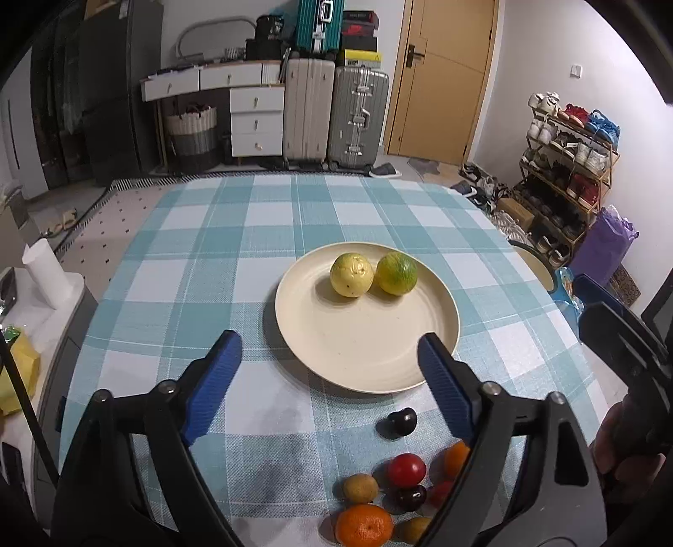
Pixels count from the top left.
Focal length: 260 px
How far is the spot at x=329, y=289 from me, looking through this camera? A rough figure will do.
Its depth is about 30 centimetres.
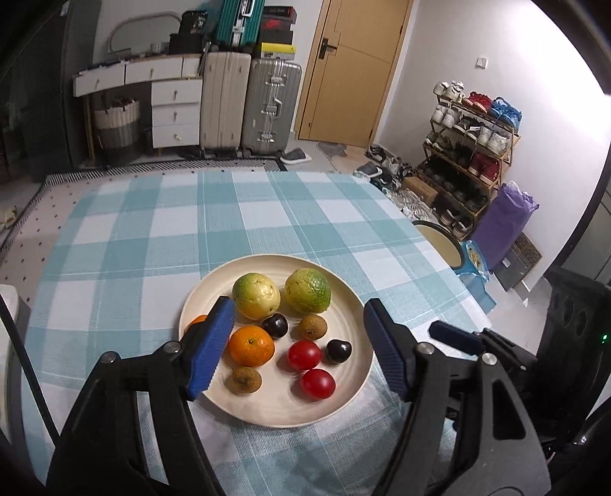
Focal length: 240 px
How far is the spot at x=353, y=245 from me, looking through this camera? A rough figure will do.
Its depth is about 38 centimetres.
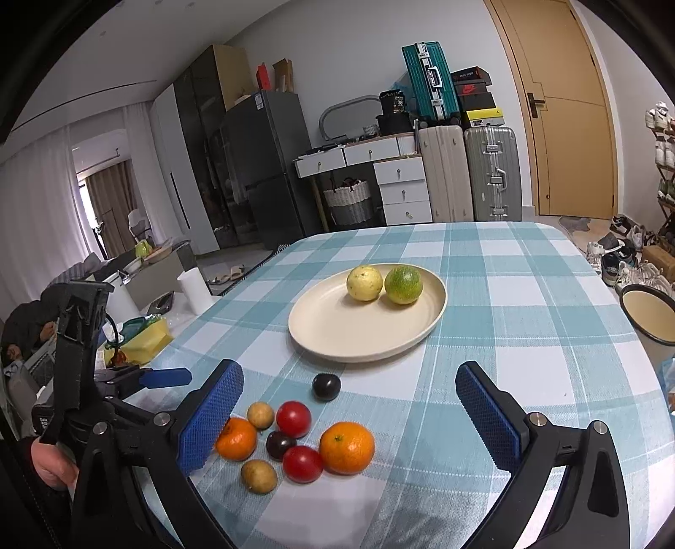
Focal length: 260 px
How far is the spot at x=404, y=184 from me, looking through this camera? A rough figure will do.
Its depth is about 164 centimetres.
